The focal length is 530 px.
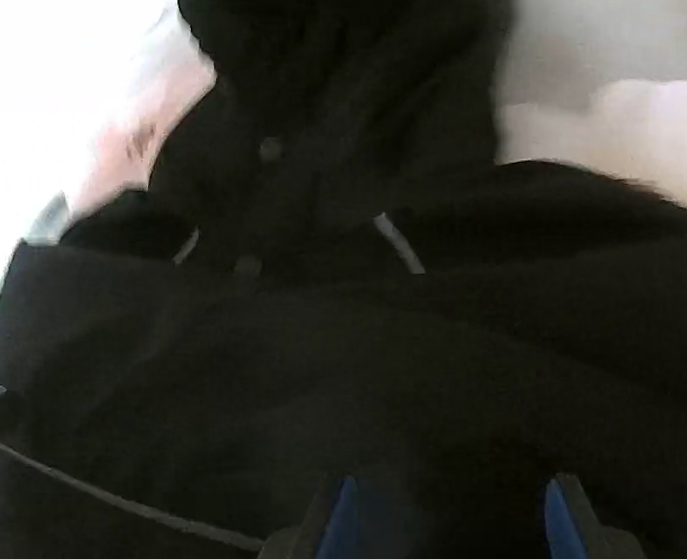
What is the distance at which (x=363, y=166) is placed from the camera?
0.27 meters

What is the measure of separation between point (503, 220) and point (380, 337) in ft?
0.26

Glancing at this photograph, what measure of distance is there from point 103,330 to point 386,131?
0.19 meters

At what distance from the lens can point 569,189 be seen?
21.3 cm

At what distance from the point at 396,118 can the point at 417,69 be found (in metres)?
0.04

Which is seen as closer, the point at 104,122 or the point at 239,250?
the point at 239,250

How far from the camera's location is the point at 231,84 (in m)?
0.33

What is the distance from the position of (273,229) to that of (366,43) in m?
0.14

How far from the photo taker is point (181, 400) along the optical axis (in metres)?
0.23

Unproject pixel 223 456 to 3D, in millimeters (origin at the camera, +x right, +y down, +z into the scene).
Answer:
(-52, 70, 203)

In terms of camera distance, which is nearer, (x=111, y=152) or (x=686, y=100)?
(x=686, y=100)

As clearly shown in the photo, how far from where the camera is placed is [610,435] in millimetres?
144

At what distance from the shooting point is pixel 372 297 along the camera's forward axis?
206 mm

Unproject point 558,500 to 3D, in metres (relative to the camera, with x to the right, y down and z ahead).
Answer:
(0.043, 0.045, 0.093)

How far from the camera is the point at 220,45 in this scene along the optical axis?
339 millimetres

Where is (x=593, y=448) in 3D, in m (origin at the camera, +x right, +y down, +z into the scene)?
(0.077, 0.052, 0.144)

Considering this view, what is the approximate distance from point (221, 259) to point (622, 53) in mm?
287

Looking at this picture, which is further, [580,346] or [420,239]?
[420,239]

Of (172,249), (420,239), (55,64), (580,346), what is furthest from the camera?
(55,64)

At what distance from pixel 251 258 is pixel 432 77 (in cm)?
14.4

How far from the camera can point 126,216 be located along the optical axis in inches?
13.20

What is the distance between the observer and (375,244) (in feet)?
0.80

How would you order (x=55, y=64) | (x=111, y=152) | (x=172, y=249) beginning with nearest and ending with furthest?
(x=172, y=249) → (x=111, y=152) → (x=55, y=64)
